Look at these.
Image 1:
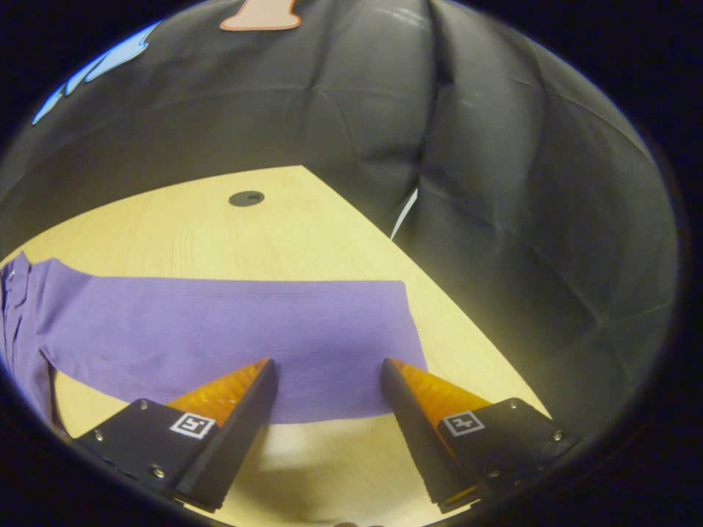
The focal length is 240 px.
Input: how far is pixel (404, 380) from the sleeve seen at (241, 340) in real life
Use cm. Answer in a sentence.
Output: The segment joining the sleeve seen at (241, 340) and pixel (404, 380) has a length of 11.3cm.
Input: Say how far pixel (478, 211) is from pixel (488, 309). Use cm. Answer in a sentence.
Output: The vector from pixel (478, 211) to pixel (488, 309) has a length of 24.6cm.
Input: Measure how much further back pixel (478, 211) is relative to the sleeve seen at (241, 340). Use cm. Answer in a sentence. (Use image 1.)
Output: Pixel (478, 211) sits deeper in the scene than the sleeve seen at (241, 340), by 27.6cm.
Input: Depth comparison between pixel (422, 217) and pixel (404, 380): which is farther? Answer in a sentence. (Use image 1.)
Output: Checking pixel (422, 217) against pixel (404, 380), the farther from the camera turns out to be pixel (422, 217).
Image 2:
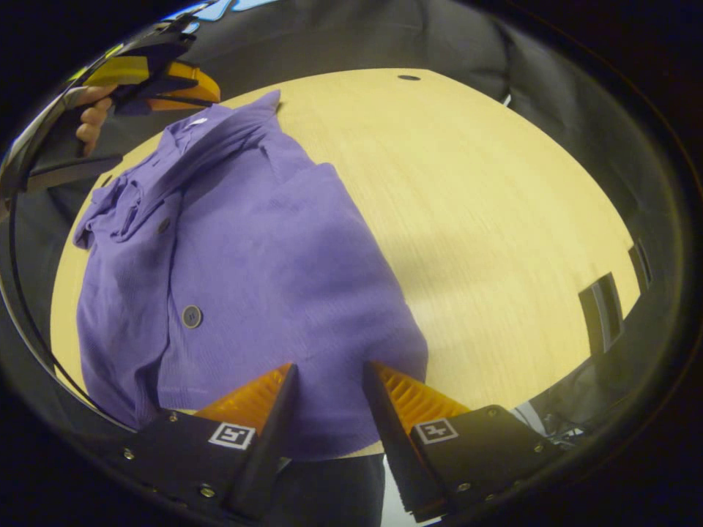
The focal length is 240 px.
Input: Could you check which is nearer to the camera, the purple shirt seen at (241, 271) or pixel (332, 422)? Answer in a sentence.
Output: The purple shirt seen at (241, 271) and pixel (332, 422) differ in depth, and the closer of them is pixel (332, 422).
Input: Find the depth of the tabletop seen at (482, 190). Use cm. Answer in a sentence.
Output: Seen from the camera, the tabletop seen at (482, 190) lies at a depth of 18.6cm.
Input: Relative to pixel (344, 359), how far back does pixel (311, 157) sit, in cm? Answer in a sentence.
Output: Along the optical axis, pixel (311, 157) lies beyond pixel (344, 359) by 9.7cm.
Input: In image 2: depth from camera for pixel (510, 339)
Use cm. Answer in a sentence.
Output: Pixel (510, 339) sits 13.0cm from the camera.
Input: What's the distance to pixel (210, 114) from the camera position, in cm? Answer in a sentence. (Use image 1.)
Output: Pixel (210, 114) has a depth from the camera of 27.8cm.
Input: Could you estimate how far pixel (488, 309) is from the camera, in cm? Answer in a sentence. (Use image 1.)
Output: Pixel (488, 309) lies at roughly 46.1cm from the camera.
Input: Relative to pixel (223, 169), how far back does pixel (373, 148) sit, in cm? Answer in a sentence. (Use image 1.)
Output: From the viewpoint, pixel (373, 148) is farther than pixel (223, 169) by approximately 8.6cm.
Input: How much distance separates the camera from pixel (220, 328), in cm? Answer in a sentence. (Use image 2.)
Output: Pixel (220, 328) has a depth from the camera of 15.3cm.
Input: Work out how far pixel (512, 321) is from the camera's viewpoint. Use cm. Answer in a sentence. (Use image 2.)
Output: From where the picture was taken, pixel (512, 321) is about 13.5cm away.
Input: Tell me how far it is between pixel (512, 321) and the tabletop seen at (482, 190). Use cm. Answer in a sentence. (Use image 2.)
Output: Measured in 3D, the distance from pixel (512, 321) to the tabletop seen at (482, 190) is 13.4cm.
